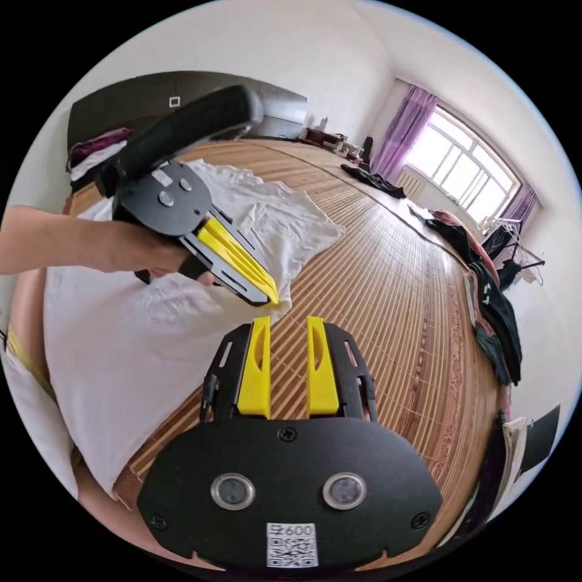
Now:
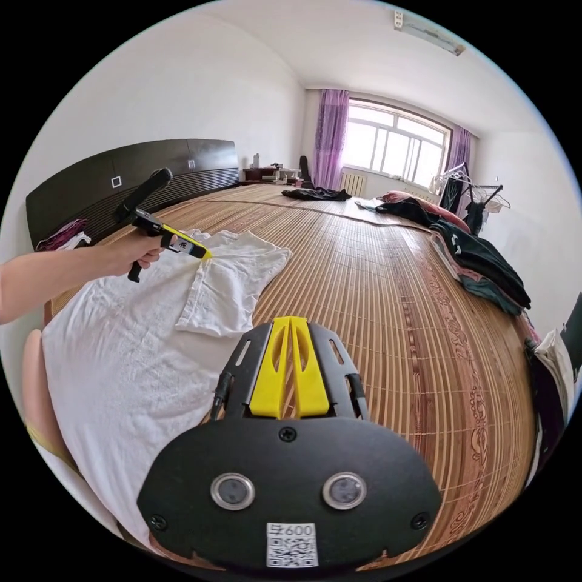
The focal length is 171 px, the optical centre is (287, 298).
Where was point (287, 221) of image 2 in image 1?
[341, 196]
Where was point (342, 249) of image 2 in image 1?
[387, 247]
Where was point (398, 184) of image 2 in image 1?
[451, 205]
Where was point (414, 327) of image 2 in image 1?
[426, 350]
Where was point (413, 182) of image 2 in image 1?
[466, 211]
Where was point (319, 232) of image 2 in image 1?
[370, 220]
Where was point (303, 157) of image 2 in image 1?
[369, 139]
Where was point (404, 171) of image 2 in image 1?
[461, 197]
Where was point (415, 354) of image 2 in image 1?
[419, 375]
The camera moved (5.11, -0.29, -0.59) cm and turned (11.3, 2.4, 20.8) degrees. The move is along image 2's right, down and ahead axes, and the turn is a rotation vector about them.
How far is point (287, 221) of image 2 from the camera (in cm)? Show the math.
Same point in image 1: (341, 196)
Lens distortion: too large to triangulate
Estimated depth ≈ 59.7 cm
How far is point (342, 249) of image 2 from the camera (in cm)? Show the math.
Same point in image 1: (387, 247)
Lens distortion: too large to triangulate
Estimated depth ≈ 46.6 cm
